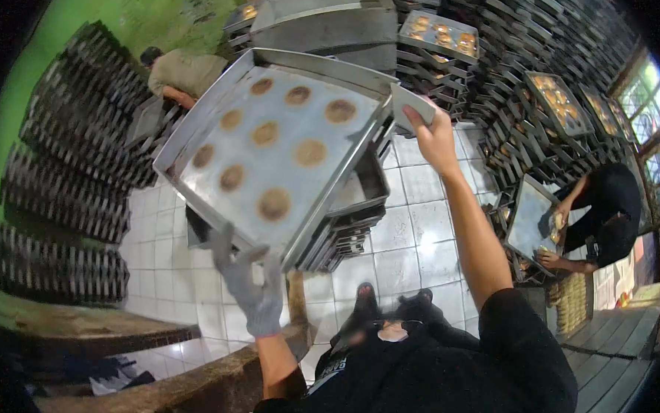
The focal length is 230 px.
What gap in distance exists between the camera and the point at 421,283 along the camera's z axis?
4.630 feet

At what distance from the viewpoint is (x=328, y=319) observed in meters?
1.465

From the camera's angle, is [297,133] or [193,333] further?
[193,333]

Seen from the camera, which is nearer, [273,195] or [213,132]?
[273,195]

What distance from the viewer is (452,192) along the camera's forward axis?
355mm

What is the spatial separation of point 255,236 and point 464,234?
0.377m

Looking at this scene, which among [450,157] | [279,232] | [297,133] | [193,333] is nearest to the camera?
[450,157]

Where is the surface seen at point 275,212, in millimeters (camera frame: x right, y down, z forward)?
(-100, 11, 421)

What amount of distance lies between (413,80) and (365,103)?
101.1cm

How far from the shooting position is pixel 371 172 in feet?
1.572

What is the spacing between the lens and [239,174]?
466 millimetres

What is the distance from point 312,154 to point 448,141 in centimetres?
25.8

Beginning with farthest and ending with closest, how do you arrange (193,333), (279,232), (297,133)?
1. (193,333)
2. (297,133)
3. (279,232)

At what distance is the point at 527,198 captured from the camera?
3.026ft

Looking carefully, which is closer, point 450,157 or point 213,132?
point 450,157

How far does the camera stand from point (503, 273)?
1.002 feet

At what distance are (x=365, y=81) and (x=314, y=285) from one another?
1.333 metres

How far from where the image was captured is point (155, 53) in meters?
1.050

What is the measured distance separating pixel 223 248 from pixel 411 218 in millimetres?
1400

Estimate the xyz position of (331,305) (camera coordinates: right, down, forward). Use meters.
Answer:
(0.005, 0.675, 1.473)

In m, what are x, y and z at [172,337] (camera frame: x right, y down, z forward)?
(-1.169, 0.949, 1.198)

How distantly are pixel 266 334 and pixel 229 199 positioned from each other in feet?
0.901

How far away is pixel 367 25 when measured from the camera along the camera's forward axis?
76.5 centimetres
